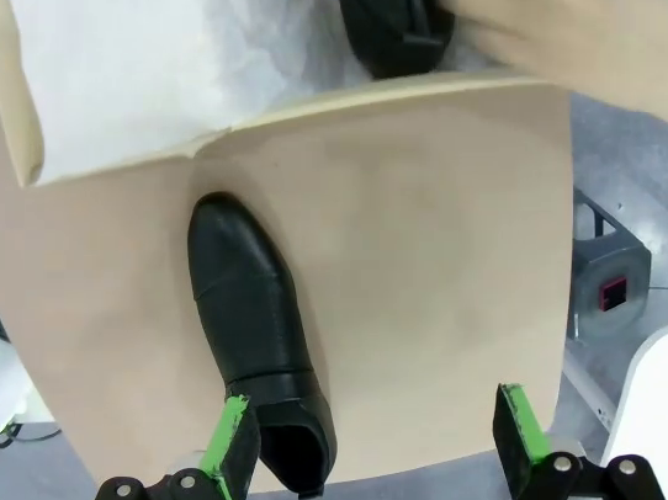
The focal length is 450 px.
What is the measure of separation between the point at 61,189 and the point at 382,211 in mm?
284

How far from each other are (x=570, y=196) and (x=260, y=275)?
28.3cm

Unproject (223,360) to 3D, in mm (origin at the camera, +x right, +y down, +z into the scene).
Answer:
(-88, 88, 341)

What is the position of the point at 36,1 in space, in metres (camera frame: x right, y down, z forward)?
(-0.233, -0.196, 0.254)

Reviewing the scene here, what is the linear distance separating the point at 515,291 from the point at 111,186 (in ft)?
1.24

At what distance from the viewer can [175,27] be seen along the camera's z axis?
0.20 m

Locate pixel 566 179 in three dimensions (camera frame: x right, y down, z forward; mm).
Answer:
(210, -65, 364)

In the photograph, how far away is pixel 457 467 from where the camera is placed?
67.68 inches

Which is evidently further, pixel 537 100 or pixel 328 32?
pixel 537 100

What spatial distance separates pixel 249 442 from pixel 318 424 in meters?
0.23

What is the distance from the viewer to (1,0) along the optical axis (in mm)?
253

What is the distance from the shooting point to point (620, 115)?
1.21m

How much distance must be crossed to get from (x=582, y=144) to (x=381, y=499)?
64.84 inches

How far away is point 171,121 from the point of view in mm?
224

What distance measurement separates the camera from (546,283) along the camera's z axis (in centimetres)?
40.2

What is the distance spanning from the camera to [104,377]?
416 millimetres

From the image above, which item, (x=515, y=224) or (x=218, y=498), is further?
(x=515, y=224)

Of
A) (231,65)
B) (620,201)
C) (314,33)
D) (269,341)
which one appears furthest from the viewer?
(620,201)

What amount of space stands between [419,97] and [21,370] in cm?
61.9

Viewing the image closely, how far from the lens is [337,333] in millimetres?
407

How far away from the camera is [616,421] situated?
1.601 feet

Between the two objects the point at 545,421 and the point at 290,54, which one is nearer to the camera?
the point at 290,54

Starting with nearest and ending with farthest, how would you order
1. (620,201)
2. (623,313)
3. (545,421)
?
(545,421) → (623,313) → (620,201)
